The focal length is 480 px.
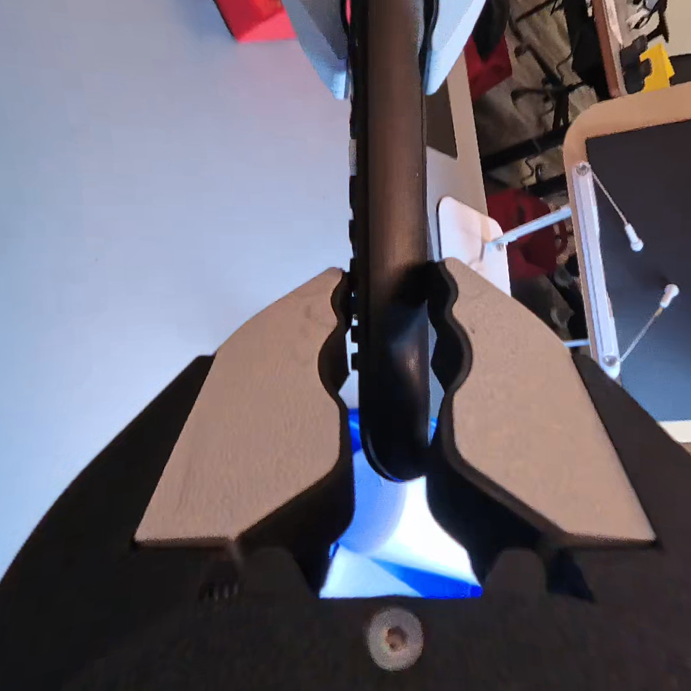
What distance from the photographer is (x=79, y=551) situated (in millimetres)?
68

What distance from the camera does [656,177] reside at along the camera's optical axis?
418 millimetres

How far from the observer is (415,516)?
33.5cm

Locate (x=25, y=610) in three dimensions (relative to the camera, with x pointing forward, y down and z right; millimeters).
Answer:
(63, 30, -36)

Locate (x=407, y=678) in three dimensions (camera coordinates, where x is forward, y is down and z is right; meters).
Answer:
(0.049, 0.032, 0.007)

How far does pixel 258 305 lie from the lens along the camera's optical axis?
0.352 meters

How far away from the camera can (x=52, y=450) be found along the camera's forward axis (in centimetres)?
26.0

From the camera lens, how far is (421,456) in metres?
0.124

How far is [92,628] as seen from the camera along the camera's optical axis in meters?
0.061

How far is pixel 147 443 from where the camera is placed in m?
0.082

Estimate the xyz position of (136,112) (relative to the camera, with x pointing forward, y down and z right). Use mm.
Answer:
(301, -148, -127)

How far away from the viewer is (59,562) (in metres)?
0.067
